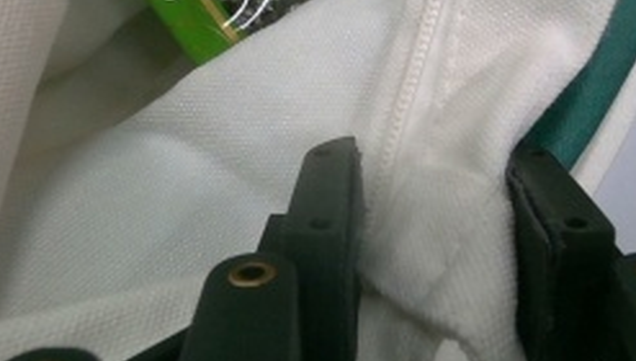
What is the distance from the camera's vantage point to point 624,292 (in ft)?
0.21

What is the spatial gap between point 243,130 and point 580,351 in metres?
0.07

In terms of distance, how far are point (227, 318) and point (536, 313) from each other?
0.136 ft

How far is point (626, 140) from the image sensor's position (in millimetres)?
156

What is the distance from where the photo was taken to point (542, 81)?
0.09 meters

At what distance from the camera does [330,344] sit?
7.4 cm

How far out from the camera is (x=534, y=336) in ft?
0.25

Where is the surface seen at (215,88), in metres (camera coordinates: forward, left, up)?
(0.103, 0.018, 0.017)

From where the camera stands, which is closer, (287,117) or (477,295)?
(477,295)

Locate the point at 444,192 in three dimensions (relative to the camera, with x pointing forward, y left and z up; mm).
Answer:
(87, -20, -2)

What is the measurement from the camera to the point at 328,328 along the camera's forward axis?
2.89 inches

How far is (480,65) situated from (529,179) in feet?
0.07

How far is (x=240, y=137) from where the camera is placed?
0.341ft

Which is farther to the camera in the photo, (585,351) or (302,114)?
(302,114)

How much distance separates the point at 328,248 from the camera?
0.07 metres

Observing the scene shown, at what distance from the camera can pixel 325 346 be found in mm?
74

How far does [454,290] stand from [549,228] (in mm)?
18

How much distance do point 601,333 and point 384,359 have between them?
33 millimetres

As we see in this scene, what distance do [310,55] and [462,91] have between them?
0.093 feet

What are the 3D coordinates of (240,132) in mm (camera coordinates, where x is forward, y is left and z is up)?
(104, 14, 9)
